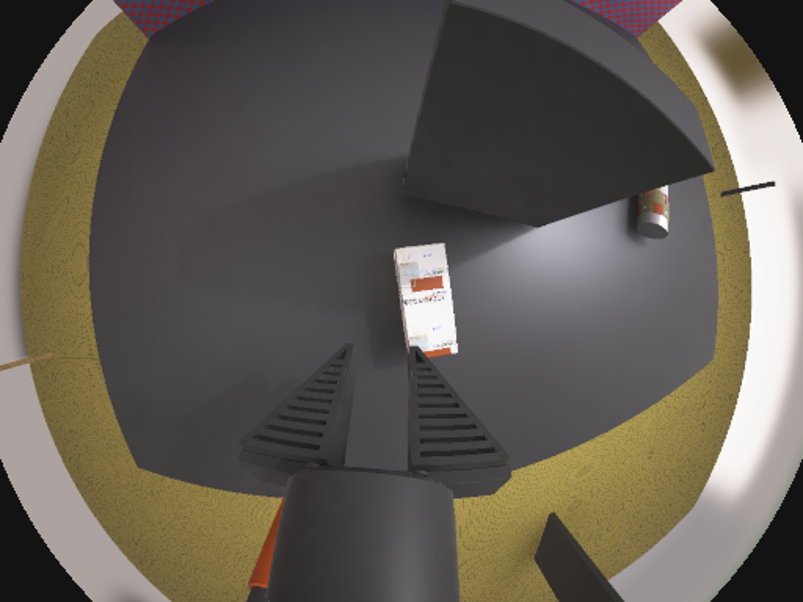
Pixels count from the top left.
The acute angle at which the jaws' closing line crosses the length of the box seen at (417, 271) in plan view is 81 degrees.
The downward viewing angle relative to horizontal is 85 degrees.
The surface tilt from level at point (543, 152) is 90 degrees.
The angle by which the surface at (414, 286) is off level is 0 degrees.
